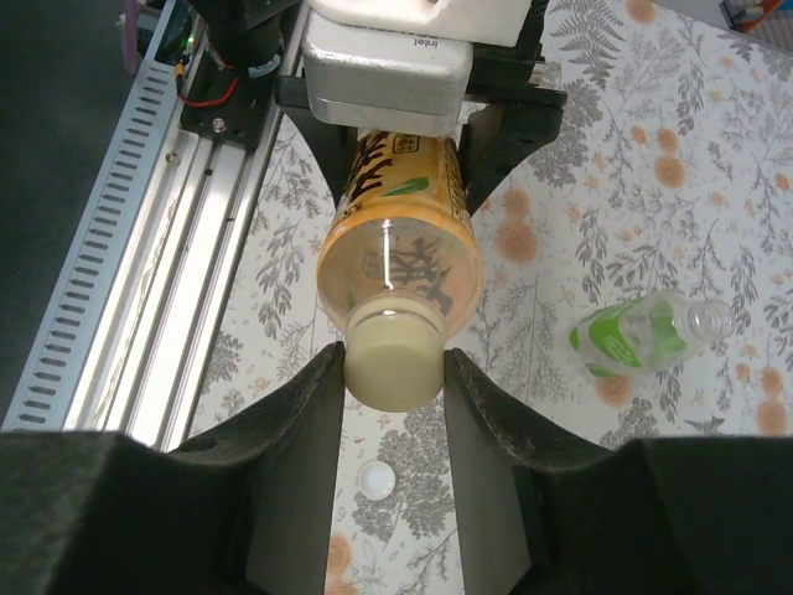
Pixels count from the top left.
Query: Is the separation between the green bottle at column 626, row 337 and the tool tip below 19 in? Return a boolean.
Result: True
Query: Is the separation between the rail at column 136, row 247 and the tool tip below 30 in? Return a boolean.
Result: True
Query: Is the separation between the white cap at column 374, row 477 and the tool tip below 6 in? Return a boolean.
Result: False
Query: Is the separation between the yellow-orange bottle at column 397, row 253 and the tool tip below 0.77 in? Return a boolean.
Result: False
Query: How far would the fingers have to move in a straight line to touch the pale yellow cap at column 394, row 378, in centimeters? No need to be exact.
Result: 1 cm
